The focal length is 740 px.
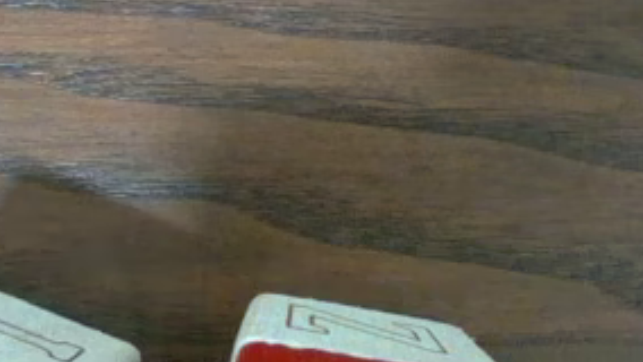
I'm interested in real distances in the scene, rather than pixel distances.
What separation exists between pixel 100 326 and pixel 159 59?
38 mm

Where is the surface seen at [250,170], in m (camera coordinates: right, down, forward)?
(-0.010, -0.001, 0.103)

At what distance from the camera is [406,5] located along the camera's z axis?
0.104 metres

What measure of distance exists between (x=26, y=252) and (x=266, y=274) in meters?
0.033

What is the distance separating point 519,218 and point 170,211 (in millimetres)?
49

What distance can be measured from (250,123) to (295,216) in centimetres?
1.4

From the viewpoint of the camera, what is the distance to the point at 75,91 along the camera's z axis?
4.03 inches

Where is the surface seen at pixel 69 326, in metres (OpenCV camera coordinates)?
(-0.034, 0.020, 0.099)

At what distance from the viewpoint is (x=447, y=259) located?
0.104 m

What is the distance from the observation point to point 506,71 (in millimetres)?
104

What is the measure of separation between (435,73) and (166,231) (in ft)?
0.143

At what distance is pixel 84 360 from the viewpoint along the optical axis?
9.0 cm

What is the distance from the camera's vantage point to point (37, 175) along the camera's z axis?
10.2 centimetres

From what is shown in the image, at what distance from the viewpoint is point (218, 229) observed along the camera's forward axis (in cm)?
10.3

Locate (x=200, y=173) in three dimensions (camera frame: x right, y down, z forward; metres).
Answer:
(-0.017, -0.001, 0.103)

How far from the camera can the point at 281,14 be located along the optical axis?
103 mm

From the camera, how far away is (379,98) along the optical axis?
104 mm
